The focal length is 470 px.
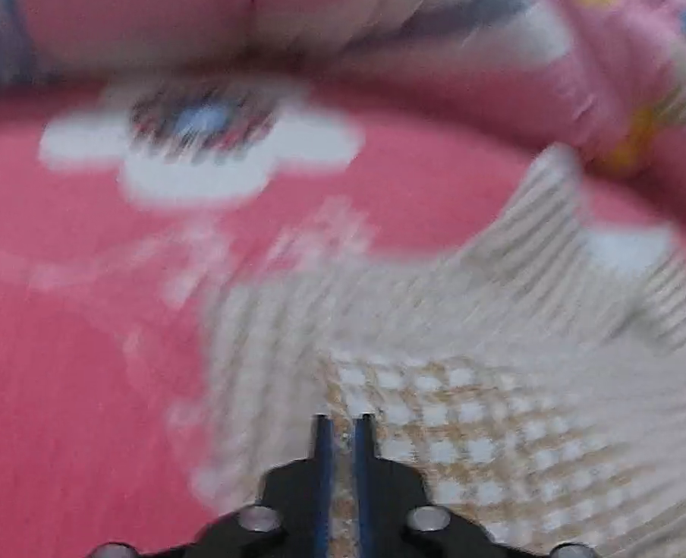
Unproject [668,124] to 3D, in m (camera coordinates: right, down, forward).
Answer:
(0.352, -0.175, 0.397)

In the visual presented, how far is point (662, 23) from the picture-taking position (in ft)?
1.217

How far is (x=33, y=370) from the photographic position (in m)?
0.157

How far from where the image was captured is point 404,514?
3.11 inches

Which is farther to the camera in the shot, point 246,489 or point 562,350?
point 562,350

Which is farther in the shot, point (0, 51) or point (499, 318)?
point (0, 51)

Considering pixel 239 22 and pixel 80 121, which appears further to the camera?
pixel 239 22

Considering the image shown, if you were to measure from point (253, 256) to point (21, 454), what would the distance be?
0.505 ft

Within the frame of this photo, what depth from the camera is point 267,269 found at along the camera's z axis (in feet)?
0.791

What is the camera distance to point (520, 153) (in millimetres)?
443

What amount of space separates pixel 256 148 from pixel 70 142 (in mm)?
143

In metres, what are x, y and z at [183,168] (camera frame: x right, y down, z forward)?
(-0.106, -0.075, 0.293)

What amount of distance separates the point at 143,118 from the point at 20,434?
10.84 inches

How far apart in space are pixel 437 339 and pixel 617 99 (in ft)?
1.241

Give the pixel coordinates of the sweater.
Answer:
(530, 439)

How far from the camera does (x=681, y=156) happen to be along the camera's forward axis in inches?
16.42

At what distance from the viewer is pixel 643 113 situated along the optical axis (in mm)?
400

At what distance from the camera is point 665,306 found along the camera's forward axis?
279mm
